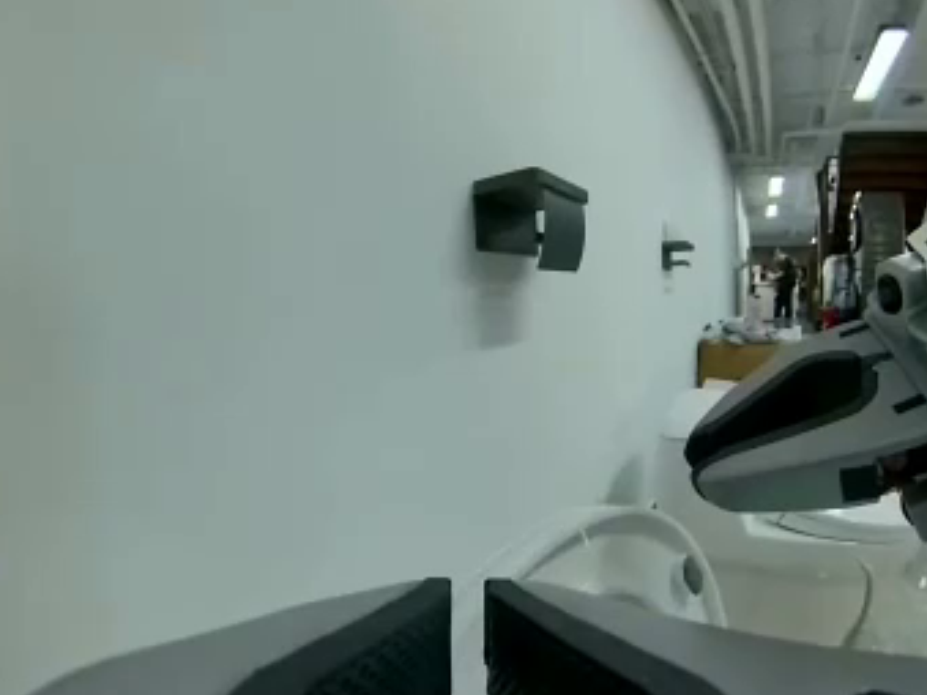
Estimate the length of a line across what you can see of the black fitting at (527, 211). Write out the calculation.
Actual span ≈ 11.9 cm
Endpoints: (523, 256), (532, 167)
Span in pixels = √((532 - 523)² + (256 - 167)²) = 89 px
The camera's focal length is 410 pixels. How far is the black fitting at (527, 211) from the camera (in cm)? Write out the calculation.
Distance = focal length · actual span / span in pixels = 410 · 11.9 / 89 = 54.8 cm
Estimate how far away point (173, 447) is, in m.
0.295
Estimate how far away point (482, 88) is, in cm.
55.6
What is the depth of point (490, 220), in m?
0.555
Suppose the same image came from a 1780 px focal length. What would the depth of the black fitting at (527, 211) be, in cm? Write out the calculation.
Distance = focal length · actual span / span in pixels = 1780 · 11.9 / 89 = 238.0 cm
